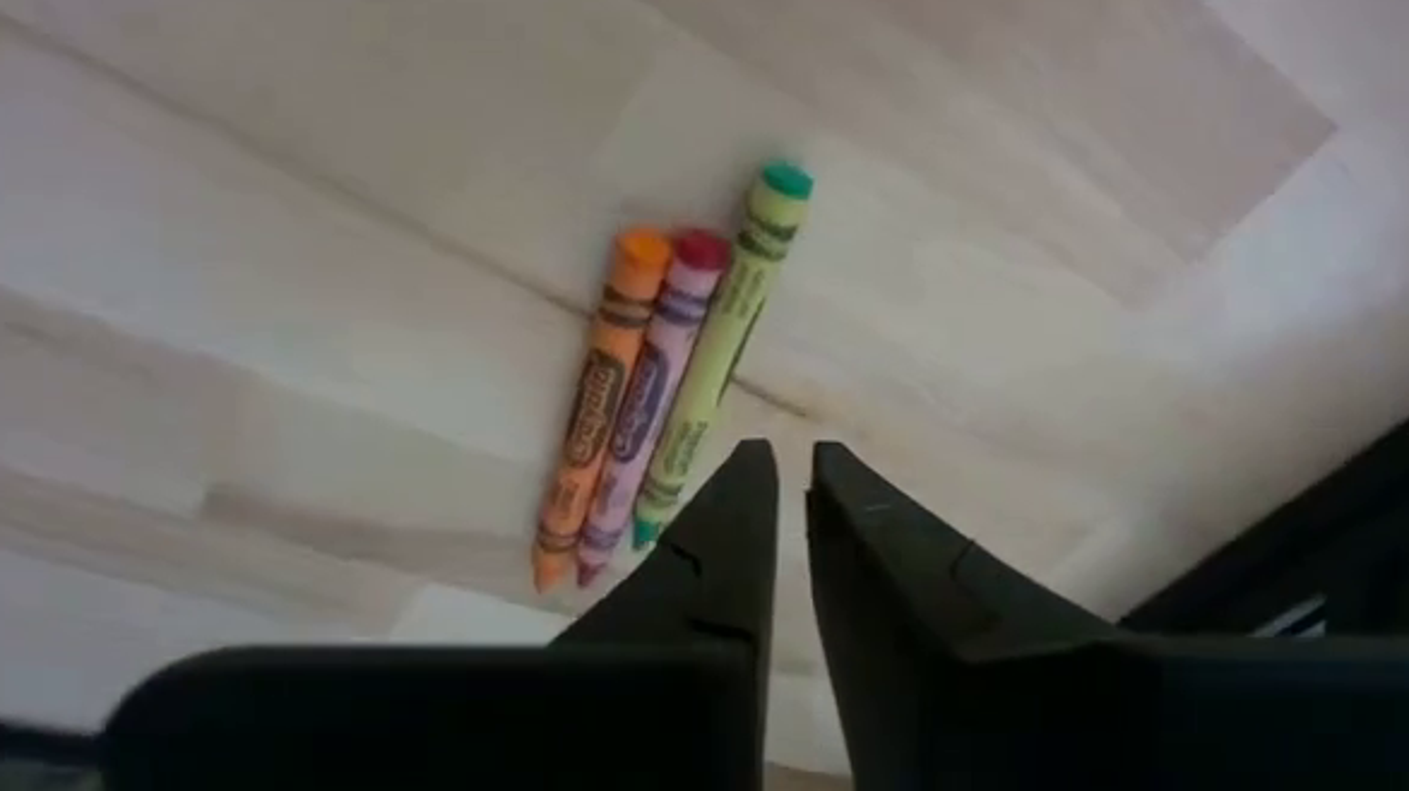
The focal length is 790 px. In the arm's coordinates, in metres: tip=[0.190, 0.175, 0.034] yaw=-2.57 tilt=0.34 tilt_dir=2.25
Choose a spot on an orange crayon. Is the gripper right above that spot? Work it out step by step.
Orange crayon: pixel (643, 248)
Where the gripper would land: (782, 311)
Error right in the picture ≈ -0.023 m
Error up in the picture ≈ 0.016 m
Picture right, in the arm's axes = (cos(yaw), sin(yaw)) = (cos(-2.57), sin(-2.57)) = (-0.841, -0.541)
Picture up, in the arm's axes = (-sin(yaw), cos(yaw)) = (0.541, -0.841)
Move = error right * picture right + error up * picture up = -0.023 * (-0.841, -0.541) + 0.016 * (0.541, -0.841) = (0.028, -0.001) m
New position = tip + move = (0.190, 0.175) + (0.028, -0.001) = (0.218, 0.174) m
Distance to move = sqrt(0.028^2 + (-0.001)^2) = 0.028 m
Lined up (within 0.02 m)? 0.028 >= 0.02, so no
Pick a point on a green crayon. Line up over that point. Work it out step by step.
Green crayon: pixel (780, 191)
Where the gripper would land: (782, 311)
Error right in the picture ≈ -0.001 m
Error up in the picture ≈ 0.026 m
Picture right, in the arm's axes = (cos(yaw), sin(yaw)) = (cos(-2.57), sin(-2.57)) = (-0.841, -0.541)
Picture up, in the arm's axes = (-sin(yaw), cos(yaw)) = (0.541, -0.841)
Move = error right * picture right + error up * picture up = -0.001 * (-0.841, -0.541) + 0.026 * (0.541, -0.841) = (0.015, -0.021) m
New position = tip + move = (0.190, 0.175) + (0.015, -0.021) = (0.205, 0.154) m
Distance to move = sqrt(0.015^2 + (-0.021)^2) = 0.026 m
Lined up to begin with (within 0.02 m)? 0.026 >= 0.02, so no
